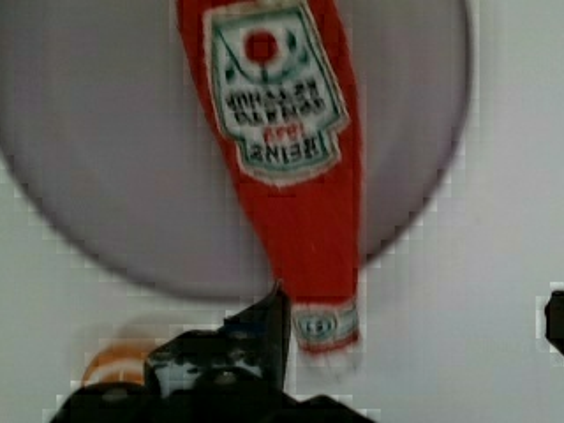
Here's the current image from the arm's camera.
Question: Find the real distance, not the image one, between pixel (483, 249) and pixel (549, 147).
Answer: About 6.6 cm, straight-line.

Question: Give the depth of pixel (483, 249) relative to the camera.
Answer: Approximately 27.5 cm.

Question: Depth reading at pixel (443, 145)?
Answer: It's about 28.9 cm away.

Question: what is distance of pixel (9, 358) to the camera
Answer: It's about 28.8 cm away.

